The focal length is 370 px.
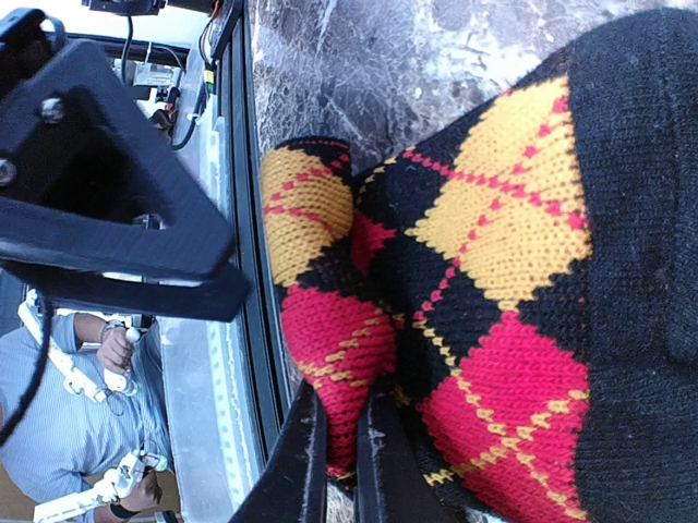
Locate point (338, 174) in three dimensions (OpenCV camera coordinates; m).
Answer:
(0.000, -0.021, 0.087)

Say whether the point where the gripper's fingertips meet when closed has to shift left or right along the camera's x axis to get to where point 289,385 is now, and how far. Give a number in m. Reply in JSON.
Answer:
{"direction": "left", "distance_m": 0.021}

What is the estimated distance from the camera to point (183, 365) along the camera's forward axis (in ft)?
1.191

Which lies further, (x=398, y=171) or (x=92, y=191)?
(x=92, y=191)

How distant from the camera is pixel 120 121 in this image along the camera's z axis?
0.080 meters

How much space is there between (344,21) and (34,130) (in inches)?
4.50

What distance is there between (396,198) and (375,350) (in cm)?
3.4

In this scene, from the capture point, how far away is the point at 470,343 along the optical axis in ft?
0.203

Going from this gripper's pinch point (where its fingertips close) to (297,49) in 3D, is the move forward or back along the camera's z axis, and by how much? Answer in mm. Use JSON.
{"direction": "forward", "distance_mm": 81}

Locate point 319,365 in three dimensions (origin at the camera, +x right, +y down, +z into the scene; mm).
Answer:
(-4, 20, 72)

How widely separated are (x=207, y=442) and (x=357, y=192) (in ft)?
0.893

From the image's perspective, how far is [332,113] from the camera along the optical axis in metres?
0.130

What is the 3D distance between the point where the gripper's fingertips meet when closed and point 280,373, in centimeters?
8.4

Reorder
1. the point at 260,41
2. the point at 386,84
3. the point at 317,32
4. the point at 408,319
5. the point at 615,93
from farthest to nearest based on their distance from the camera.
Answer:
the point at 260,41, the point at 317,32, the point at 386,84, the point at 408,319, the point at 615,93

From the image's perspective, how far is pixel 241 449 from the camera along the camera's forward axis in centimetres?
19.5

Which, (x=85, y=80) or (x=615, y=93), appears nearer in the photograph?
(x=615, y=93)

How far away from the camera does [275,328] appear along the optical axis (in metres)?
0.165

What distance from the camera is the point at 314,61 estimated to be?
144 millimetres

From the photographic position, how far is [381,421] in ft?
0.196

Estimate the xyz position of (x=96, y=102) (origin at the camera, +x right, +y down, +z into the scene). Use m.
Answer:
(-0.064, -0.042, 0.078)

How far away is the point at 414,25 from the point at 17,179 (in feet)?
0.384

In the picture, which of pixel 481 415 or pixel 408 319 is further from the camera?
pixel 408 319

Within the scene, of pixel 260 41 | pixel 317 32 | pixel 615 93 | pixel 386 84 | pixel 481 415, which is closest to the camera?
pixel 615 93

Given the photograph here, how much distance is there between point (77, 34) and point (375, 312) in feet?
2.214

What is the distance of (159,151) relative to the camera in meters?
0.082

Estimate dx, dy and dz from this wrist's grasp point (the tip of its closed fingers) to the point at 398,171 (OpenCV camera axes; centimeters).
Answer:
(1.3, -5.1, 0.3)

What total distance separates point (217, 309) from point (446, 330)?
0.071m
